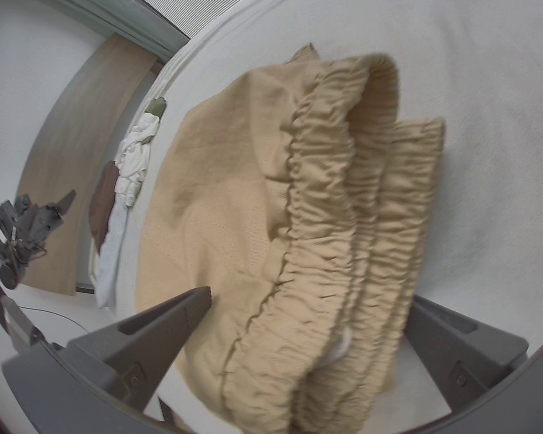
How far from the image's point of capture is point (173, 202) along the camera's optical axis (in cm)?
16.7

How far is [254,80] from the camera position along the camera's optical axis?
9.6 centimetres

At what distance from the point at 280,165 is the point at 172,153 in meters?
0.140

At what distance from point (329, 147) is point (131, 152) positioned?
1.649ft

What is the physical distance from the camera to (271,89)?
88 mm

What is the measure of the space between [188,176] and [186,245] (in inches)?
2.33

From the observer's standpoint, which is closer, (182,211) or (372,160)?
(372,160)

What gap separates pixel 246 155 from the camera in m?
0.122

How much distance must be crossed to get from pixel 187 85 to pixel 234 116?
388 millimetres

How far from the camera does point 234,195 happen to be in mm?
128

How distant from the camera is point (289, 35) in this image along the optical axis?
0.554 ft

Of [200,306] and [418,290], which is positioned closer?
[418,290]

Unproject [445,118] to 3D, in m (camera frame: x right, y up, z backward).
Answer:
(0.090, 0.050, -0.062)

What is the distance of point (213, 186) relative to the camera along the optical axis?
0.144 m

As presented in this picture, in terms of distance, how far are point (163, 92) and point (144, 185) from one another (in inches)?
15.82

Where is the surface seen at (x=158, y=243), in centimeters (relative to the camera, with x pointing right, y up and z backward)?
(-11.1, -2.7, -17.0)

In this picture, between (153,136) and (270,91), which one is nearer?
(270,91)

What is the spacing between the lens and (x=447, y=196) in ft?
0.198

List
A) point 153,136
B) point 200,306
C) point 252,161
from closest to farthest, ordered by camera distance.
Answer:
point 200,306 < point 252,161 < point 153,136

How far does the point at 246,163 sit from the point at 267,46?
208 mm

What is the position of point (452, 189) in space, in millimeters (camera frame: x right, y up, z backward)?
(82, 11, -59)

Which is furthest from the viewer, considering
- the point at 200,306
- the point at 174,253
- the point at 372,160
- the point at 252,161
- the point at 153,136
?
the point at 153,136

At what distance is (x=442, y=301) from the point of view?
5.5cm
